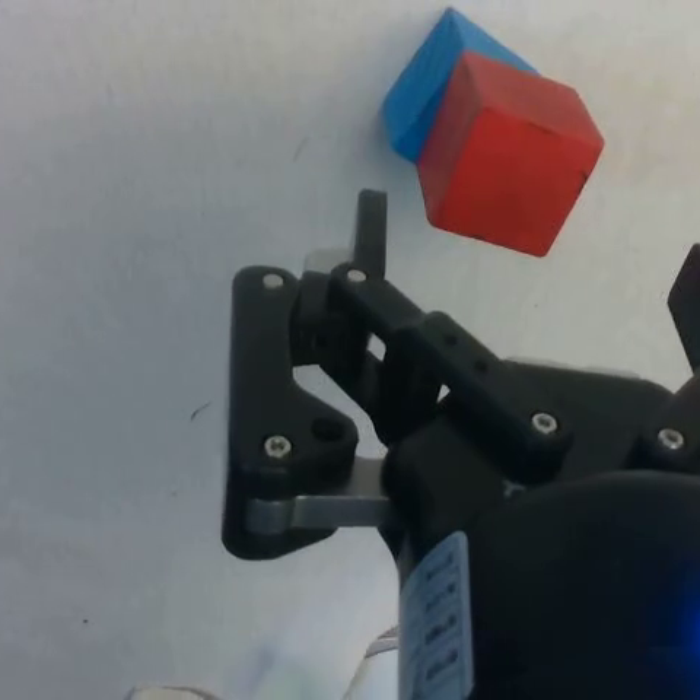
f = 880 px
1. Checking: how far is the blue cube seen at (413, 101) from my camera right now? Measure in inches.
14.1
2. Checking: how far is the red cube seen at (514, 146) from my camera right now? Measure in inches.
11.9
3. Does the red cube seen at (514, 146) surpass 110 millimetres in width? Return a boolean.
false
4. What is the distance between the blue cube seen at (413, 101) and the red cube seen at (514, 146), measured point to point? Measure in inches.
2.8
